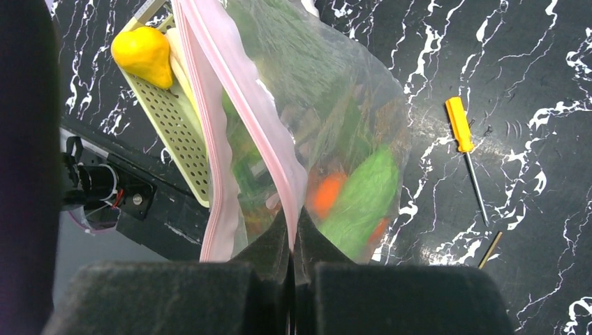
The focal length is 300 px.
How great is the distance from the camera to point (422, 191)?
0.394 m

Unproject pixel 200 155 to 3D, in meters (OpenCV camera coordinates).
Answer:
(-0.147, -0.022, 0.460)

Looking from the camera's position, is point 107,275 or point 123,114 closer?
point 107,275

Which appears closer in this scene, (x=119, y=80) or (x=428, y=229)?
(x=428, y=229)

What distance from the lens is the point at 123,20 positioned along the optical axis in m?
0.543

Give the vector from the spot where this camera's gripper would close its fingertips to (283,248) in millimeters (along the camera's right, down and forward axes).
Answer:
(4, 6, -59)

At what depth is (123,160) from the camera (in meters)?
0.548

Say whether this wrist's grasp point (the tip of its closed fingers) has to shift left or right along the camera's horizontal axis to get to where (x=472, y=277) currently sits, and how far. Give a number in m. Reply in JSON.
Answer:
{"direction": "right", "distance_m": 0.028}

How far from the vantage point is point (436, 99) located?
38.6 centimetres

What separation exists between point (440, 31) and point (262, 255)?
0.409 meters

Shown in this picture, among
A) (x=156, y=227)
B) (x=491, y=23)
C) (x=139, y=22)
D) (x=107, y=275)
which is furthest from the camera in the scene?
(x=156, y=227)

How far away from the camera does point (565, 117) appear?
34.5cm

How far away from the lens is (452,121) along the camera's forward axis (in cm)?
37.1

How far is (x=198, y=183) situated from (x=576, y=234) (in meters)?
0.464

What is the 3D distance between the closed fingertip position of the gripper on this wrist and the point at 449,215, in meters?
0.313

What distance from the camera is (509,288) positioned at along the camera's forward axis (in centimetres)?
36.5

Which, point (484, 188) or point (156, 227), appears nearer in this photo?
point (484, 188)

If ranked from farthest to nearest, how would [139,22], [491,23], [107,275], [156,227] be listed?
1. [156,227]
2. [139,22]
3. [491,23]
4. [107,275]

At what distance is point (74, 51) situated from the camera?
583mm

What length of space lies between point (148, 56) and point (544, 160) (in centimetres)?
51.9

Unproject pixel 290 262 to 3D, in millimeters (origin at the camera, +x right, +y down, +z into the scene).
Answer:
(-2, 26, 84)

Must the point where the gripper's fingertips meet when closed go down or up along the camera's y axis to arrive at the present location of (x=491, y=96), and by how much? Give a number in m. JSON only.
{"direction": "up", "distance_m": 0.108}

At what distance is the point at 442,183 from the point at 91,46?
2.154 feet

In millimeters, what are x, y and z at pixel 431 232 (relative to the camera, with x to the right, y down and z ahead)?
(175, 81, 391)

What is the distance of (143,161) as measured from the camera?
536 mm

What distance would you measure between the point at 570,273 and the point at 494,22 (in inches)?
12.16

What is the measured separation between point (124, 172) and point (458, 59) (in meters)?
0.551
